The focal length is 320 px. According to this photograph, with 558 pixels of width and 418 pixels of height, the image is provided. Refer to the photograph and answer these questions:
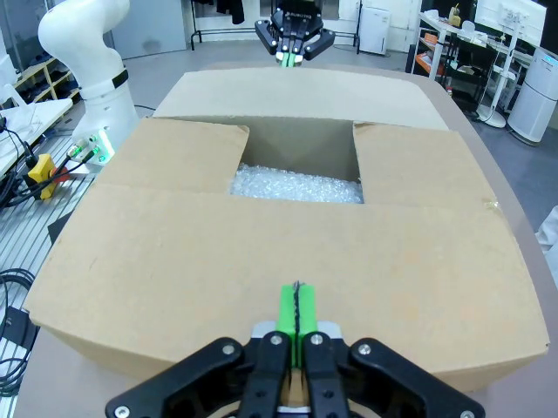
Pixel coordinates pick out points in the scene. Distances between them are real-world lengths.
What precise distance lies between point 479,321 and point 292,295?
121mm

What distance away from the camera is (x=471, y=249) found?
0.626 feet

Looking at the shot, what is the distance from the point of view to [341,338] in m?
0.105

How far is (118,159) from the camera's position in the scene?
264mm

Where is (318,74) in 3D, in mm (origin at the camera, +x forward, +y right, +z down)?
(391, 53, -193)

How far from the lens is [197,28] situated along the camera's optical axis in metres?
3.397

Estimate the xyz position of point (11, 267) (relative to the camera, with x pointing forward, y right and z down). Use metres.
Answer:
(0.454, -0.541, 0.104)

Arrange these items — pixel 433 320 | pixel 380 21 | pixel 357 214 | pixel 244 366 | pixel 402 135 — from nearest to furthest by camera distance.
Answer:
pixel 244 366
pixel 433 320
pixel 357 214
pixel 402 135
pixel 380 21

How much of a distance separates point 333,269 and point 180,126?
225 mm

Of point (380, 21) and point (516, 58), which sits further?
point (380, 21)

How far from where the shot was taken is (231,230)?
0.669ft

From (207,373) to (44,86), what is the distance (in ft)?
10.709

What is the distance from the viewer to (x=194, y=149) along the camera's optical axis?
0.277 metres

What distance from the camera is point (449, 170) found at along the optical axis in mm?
253

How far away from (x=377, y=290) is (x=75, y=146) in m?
0.711

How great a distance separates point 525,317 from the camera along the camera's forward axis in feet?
0.491

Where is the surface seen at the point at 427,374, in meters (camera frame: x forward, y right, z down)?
(0.080, 0.046, 0.049)

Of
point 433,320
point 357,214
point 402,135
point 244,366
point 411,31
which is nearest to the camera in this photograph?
point 244,366

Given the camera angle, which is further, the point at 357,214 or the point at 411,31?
the point at 411,31

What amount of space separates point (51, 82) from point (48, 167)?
2.547m

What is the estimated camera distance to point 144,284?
17.3 cm

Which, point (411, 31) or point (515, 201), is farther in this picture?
point (411, 31)

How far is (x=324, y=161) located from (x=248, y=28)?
3.867 meters
